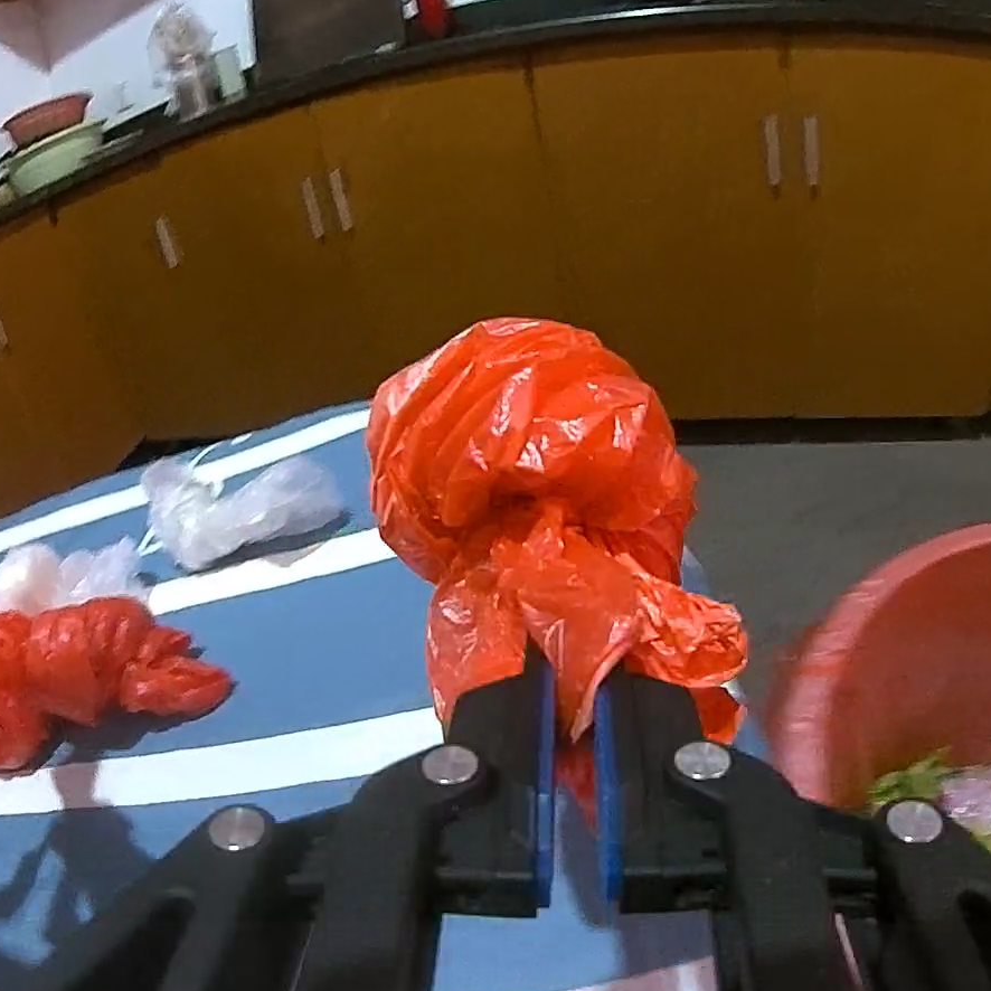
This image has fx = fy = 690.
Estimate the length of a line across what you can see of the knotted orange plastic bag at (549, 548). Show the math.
Physical size: about 5.4 cm
Opposite edges: (434, 584), (695, 503)
Size in the image = sqrt((695 - 434)^2 + (584 - 503)^2) = 273 px
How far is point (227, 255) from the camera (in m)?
1.166
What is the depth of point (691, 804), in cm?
7.3
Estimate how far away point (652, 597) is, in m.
0.116
